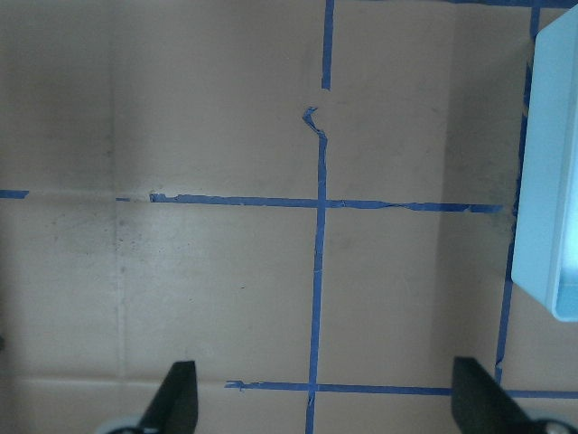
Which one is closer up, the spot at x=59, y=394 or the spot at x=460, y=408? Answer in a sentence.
Depth-wise, of the spot at x=59, y=394 and the spot at x=460, y=408, the nearer is the spot at x=460, y=408.
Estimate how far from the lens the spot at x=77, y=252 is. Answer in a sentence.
The range from the camera to the spot at x=77, y=252 is 20.5 inches.
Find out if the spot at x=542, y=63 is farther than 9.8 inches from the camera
yes
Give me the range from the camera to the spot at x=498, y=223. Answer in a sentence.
The image puts the spot at x=498, y=223 at a depth of 20.2 inches.
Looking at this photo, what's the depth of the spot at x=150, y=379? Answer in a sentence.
Looking through the camera, the spot at x=150, y=379 is about 21.4 inches away.
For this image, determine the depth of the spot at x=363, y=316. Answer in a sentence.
In this image, the depth of the spot at x=363, y=316 is roughly 20.8 inches.
